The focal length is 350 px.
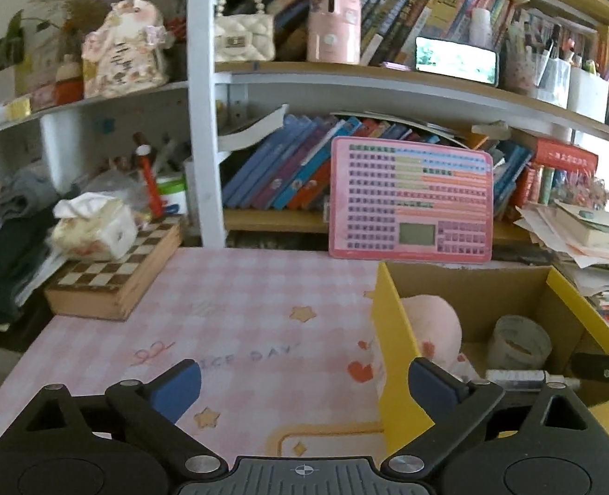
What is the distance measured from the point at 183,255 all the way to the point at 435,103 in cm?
63.9

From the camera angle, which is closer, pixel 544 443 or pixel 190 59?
pixel 544 443

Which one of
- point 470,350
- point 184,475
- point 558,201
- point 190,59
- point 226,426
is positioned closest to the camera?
point 184,475

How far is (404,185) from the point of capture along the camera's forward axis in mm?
599

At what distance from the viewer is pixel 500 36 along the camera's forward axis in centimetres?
51.1

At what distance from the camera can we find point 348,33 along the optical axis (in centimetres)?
47.3

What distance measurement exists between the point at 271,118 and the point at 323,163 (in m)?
0.135

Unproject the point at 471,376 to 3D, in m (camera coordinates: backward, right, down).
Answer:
(-0.333, 0.184, 0.138)

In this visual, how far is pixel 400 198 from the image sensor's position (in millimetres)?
600

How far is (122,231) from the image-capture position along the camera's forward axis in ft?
1.640

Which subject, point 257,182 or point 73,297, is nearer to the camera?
point 73,297

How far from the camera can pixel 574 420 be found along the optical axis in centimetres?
6.1

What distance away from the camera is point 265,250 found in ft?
2.056

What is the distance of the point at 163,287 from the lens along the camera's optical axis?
51.4cm

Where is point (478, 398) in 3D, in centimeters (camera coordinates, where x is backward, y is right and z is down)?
(-8.0, 4.8, 4.0)

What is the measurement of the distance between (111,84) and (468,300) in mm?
642

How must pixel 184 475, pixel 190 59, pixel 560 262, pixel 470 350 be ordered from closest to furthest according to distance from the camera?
1. pixel 184 475
2. pixel 470 350
3. pixel 190 59
4. pixel 560 262

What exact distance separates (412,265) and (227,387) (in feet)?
0.774

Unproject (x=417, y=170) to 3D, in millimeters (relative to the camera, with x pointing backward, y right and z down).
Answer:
(-598, 203, -141)

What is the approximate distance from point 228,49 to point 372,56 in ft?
0.840

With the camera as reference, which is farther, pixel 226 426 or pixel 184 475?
pixel 226 426

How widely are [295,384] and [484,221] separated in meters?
0.475

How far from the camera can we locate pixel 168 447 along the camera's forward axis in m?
0.061
